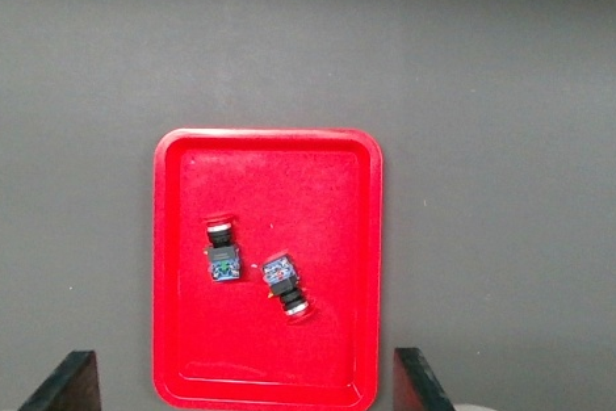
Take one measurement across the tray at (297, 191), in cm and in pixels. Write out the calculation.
Real span ≈ 26.6 cm
Opposite edges: (154, 271), (379, 272)
Span in the image = √((379 − 154)² + (272 − 271)²) = 225 px
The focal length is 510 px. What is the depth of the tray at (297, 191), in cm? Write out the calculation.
Distance from the camera = focal length × real span ÷ span in the image = 510 × 26.6 ÷ 225 = 60.3 cm
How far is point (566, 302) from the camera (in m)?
0.591
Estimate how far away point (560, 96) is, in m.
0.586
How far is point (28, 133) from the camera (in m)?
0.643
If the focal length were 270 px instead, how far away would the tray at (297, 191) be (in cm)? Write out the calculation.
Distance from the camera = focal length × real span ÷ span in the image = 270 × 26.6 ÷ 225 = 31.9 cm
